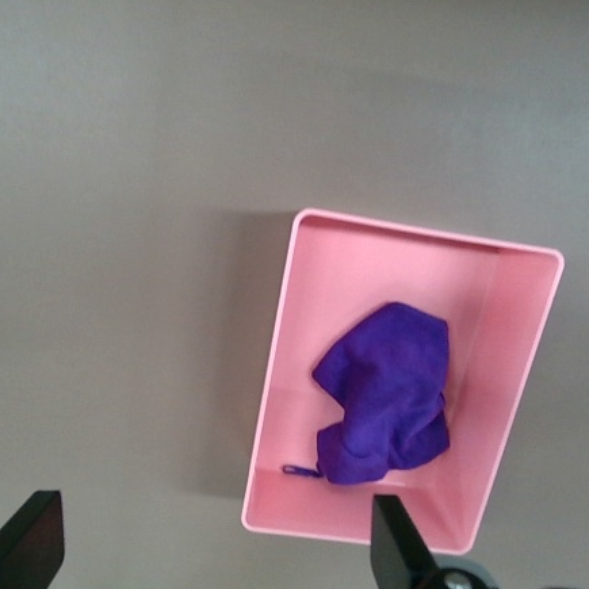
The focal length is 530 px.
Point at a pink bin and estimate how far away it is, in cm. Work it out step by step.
Location: (352, 264)
Edge pixels: (269, 366), (515, 410)
Size in the image = sqrt((515 - 269)**2 + (410 - 366)**2) = 250 px
Real size ~ 25.0 cm
Distance from the camera = focal length * real size / size in the image = 530 * 25.0 / 250 = 53.0 cm
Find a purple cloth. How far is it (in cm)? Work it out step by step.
Location: (385, 367)
Edge pixels: (379, 309), (381, 477)
Size in the image = sqrt((381 - 379)**2 + (477 - 309)**2) = 168 px
Real size ~ 18.9 cm
Distance from the camera = focal length * real size / size in the image = 530 * 18.9 / 168 = 59.6 cm
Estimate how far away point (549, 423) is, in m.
0.608
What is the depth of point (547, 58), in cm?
49.9
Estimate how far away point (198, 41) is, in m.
0.488
